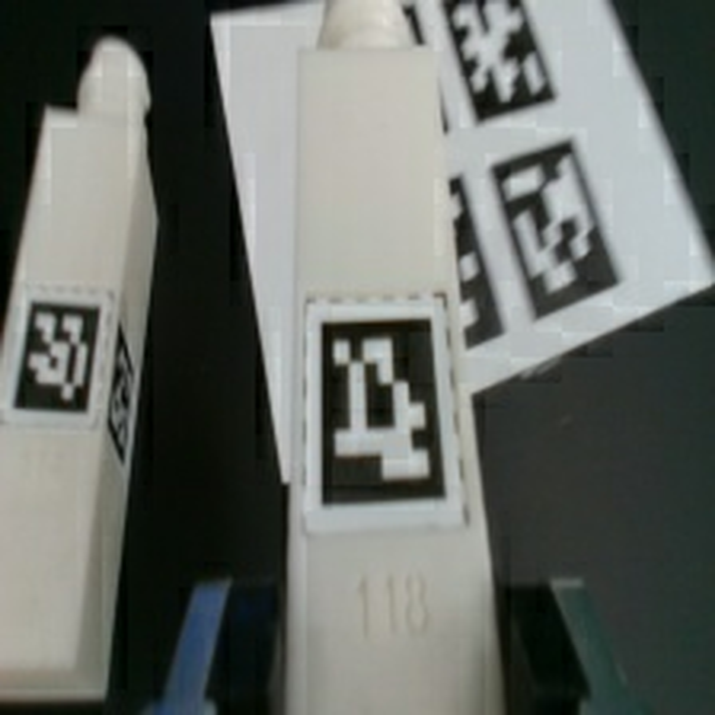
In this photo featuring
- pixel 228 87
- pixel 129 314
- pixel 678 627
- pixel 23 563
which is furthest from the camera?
pixel 228 87

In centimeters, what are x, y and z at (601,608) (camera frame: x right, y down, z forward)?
(8.9, 5.3, 18.8)

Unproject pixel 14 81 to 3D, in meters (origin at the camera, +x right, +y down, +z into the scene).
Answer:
(-0.146, -0.064, 0.212)

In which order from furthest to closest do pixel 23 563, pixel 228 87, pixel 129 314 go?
pixel 228 87 → pixel 129 314 → pixel 23 563

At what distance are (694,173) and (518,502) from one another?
15.1 cm

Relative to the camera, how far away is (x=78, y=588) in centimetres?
13.5

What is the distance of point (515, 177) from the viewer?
237 millimetres

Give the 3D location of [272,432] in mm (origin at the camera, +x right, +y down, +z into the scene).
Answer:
(-33, 17, 186)

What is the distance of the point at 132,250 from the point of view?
0.559 feet

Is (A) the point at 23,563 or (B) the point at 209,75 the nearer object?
(A) the point at 23,563

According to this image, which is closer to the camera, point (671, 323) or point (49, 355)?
point (49, 355)

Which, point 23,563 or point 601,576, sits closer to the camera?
point 23,563

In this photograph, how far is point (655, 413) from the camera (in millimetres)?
214

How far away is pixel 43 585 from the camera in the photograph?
0.440ft

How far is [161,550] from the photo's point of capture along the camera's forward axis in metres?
0.169

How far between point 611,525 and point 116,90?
0.207m

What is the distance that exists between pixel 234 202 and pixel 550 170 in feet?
0.482

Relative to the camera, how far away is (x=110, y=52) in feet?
0.615

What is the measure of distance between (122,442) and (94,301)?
0.091ft

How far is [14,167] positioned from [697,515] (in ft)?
0.934

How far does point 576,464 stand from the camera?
20.2 centimetres

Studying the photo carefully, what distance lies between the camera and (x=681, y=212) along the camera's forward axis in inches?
9.76
